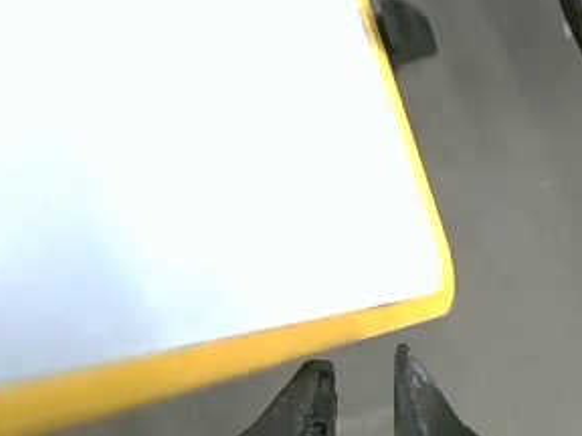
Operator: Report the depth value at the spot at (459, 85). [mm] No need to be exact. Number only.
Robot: 275
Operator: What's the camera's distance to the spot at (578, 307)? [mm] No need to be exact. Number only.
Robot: 267
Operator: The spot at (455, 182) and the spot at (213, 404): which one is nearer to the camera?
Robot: spot at (213, 404)
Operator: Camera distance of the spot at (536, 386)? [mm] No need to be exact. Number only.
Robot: 250
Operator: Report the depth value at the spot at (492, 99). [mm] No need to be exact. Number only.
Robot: 280
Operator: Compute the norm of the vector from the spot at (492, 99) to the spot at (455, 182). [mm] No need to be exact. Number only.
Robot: 39
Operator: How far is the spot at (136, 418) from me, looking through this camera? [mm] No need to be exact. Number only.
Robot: 199
